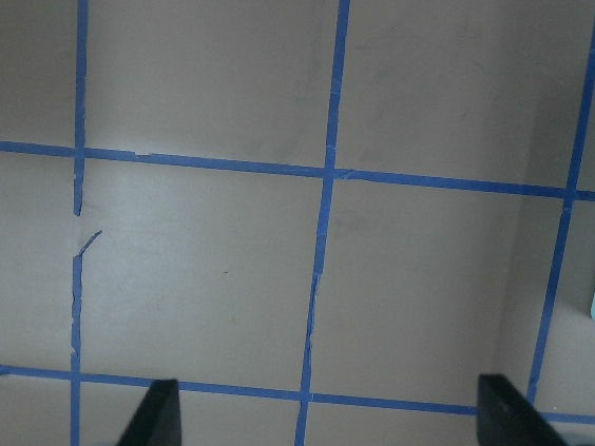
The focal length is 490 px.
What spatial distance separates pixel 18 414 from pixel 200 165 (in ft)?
1.130

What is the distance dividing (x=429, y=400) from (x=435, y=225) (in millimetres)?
190

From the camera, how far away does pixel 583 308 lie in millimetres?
509

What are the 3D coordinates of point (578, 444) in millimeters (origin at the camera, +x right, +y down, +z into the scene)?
(304, 240, 538)

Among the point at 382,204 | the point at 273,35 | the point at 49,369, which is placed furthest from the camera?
the point at 49,369

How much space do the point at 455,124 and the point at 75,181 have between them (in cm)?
37.7

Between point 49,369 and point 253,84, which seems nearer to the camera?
point 253,84

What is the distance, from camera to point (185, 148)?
0.477m

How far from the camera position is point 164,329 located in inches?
20.25

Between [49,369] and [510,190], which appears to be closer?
[510,190]

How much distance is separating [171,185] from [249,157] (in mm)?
83

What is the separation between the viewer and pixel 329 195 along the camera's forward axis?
48.6 cm

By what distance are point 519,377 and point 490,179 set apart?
0.704 feet

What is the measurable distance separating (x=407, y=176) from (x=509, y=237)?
120 millimetres

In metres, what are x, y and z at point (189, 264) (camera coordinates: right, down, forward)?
(-0.110, 0.042, 0.500)

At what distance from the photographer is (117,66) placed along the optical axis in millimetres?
462

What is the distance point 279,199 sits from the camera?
487 mm

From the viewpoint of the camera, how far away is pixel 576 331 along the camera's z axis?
51.4 cm

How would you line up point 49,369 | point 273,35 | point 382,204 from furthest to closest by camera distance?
1. point 49,369
2. point 382,204
3. point 273,35

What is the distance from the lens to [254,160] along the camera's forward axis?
47.9 centimetres

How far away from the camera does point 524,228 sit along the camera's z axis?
492 millimetres

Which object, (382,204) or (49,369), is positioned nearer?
(382,204)

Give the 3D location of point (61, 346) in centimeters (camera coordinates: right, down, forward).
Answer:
(-25.0, 13.1, 51.8)
